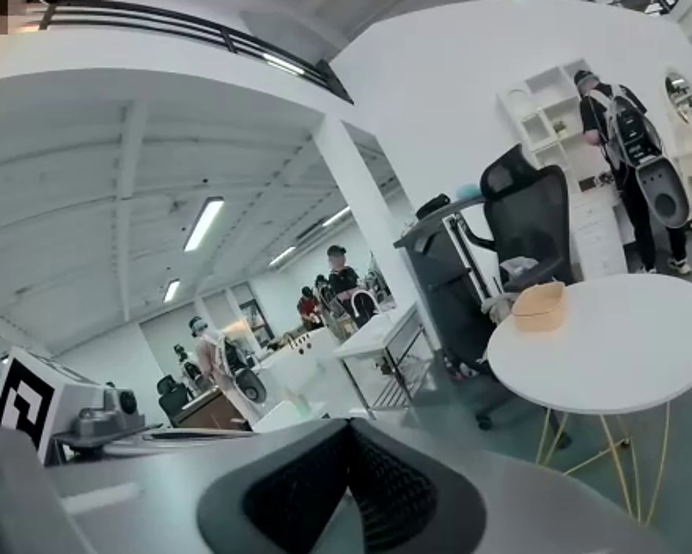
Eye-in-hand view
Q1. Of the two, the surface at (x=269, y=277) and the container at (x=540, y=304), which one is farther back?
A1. the surface at (x=269, y=277)

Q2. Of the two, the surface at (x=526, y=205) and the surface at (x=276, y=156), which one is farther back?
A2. the surface at (x=276, y=156)

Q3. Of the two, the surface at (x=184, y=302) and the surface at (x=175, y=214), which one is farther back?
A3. the surface at (x=184, y=302)

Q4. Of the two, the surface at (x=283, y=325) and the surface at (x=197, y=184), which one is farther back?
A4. the surface at (x=283, y=325)

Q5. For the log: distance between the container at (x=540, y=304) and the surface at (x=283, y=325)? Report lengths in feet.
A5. 17.2 feet

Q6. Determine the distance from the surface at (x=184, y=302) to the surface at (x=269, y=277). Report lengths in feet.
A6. 7.4 feet

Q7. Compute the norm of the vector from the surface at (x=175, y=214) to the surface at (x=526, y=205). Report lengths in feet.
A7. 11.4 feet

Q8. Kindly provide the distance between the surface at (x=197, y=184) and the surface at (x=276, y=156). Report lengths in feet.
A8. 3.2 feet

